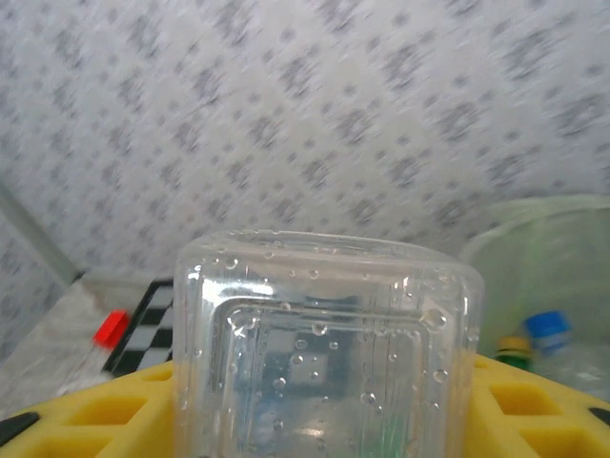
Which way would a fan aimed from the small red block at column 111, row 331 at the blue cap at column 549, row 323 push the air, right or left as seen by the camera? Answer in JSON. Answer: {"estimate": "right"}
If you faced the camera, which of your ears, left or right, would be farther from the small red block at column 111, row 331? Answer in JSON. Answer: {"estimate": "left"}
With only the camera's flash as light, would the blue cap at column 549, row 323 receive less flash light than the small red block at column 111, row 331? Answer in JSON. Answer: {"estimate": "no"}
